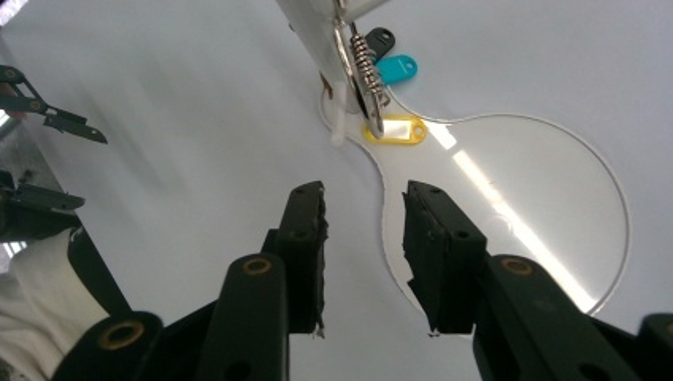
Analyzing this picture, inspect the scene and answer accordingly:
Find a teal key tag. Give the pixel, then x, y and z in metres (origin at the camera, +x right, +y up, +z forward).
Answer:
(396,67), at (0.046, 0.095, 0.267)

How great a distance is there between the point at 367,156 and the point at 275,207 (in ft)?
0.295

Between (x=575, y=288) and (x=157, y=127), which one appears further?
(x=157, y=127)

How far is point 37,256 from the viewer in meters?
0.436

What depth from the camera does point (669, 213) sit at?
23.9cm

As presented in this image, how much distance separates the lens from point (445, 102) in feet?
0.889

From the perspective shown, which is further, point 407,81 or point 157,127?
point 157,127

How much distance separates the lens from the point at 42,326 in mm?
405

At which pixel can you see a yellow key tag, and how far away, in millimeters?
(396, 132), 275 millimeters

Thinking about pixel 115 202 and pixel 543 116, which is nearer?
pixel 543 116

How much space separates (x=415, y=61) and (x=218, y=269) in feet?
0.803

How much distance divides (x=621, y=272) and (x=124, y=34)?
1.526ft

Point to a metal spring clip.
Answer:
(364,61)

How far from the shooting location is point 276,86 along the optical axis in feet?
0.982

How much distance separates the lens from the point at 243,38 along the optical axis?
1.003 ft

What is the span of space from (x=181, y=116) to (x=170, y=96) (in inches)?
0.91

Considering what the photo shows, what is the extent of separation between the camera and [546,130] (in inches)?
10.04

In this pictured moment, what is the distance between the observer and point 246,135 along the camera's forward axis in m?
0.305

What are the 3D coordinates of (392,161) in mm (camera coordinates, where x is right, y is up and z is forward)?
(45, 23, 276)

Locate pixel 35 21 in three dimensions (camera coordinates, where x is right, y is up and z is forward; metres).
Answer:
(-0.307, 0.173, 0.351)

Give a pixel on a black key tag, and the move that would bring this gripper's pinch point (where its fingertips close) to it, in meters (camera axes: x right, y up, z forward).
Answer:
(378,38), offset (0.025, 0.127, 0.161)
